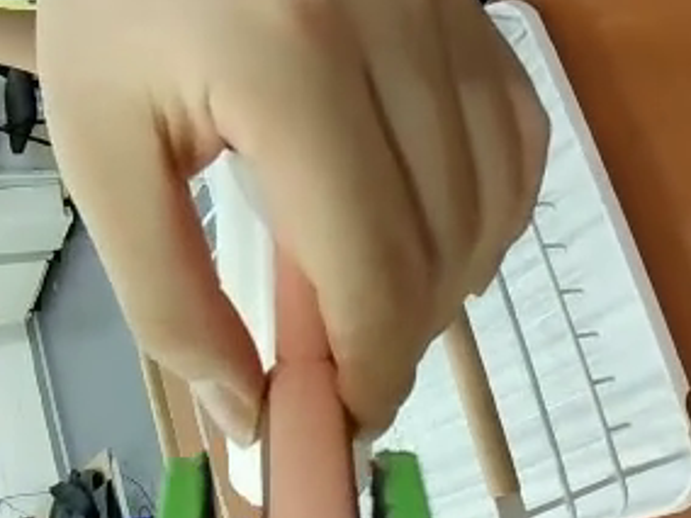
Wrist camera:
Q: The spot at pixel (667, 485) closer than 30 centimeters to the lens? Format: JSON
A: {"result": false}
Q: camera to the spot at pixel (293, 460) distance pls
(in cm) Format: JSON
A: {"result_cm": 14.8}
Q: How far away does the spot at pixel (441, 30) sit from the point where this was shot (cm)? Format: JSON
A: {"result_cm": 18.5}
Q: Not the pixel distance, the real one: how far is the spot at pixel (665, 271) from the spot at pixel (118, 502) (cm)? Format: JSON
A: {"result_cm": 164.5}
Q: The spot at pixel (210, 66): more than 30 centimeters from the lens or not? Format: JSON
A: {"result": false}
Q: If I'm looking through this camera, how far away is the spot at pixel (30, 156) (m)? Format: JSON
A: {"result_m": 4.339}
